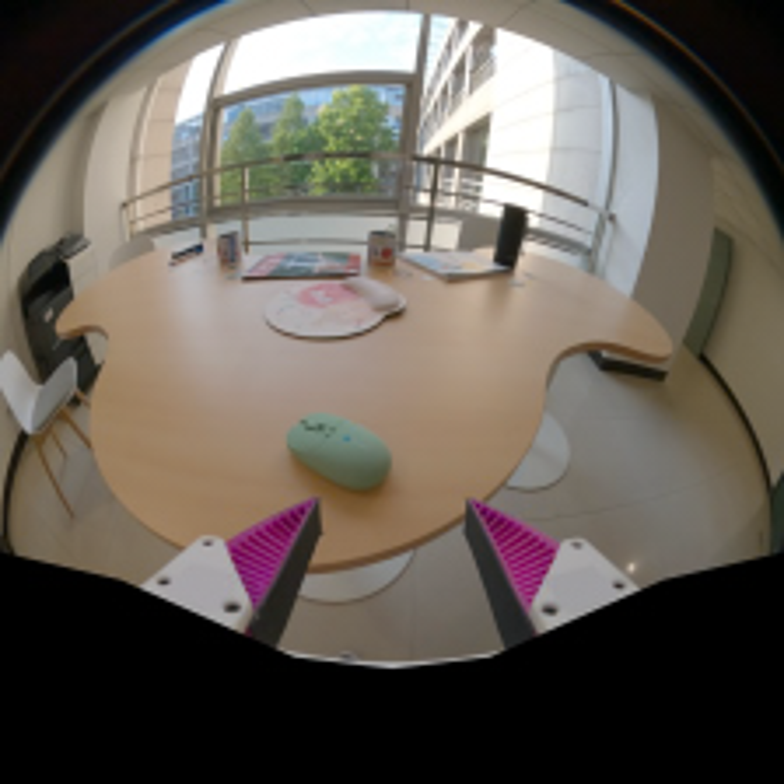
**Ignore everything else; how wide is the mouse at column 344, row 453? Round it.**
5 cm

**The mouse at column 344, row 453 or the book at column 278, row 264: which one is nearer the camera?**
the mouse

**Distance from the mouse at column 344, row 453 to the book at column 278, row 264? Round it.**
63 cm

